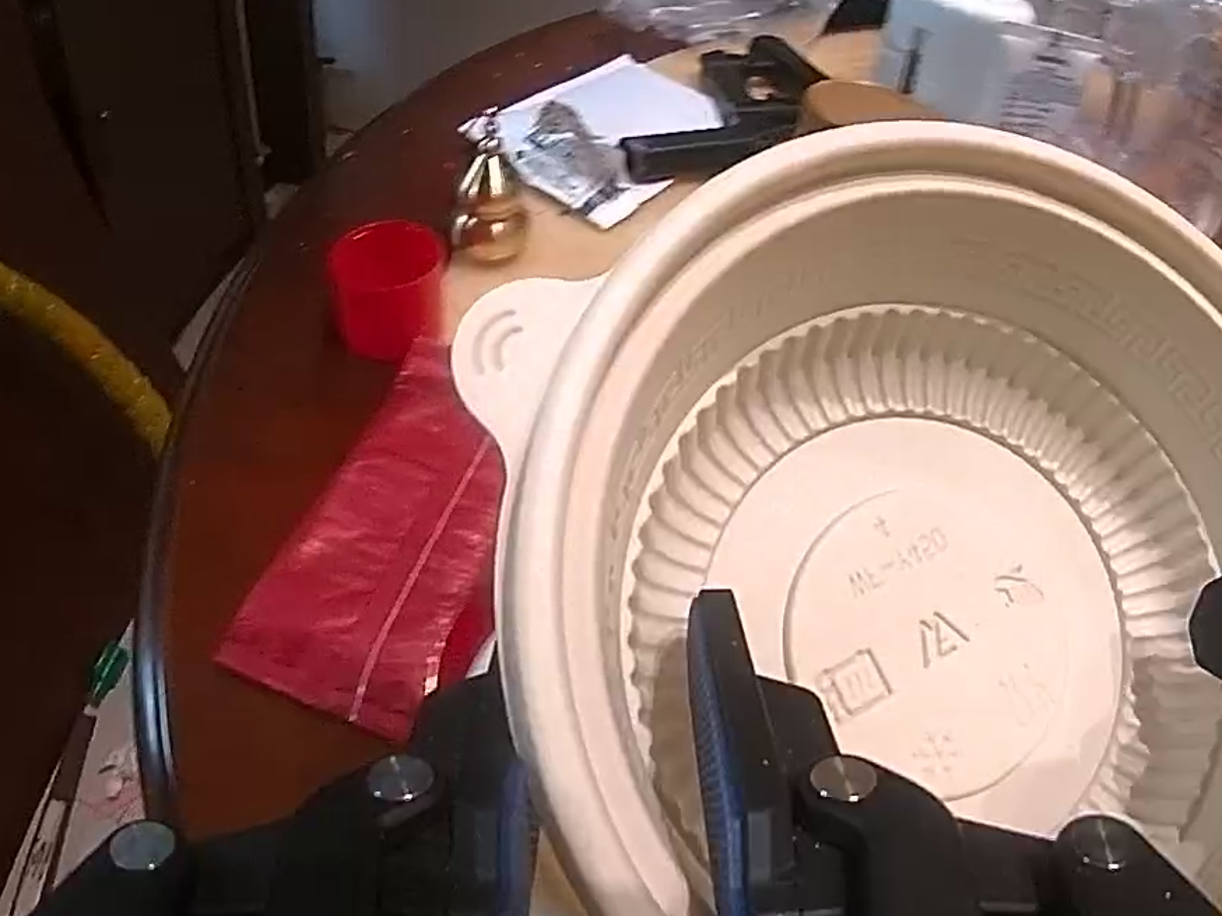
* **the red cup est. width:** 5 centimeters.
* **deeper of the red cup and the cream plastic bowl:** The red cup.
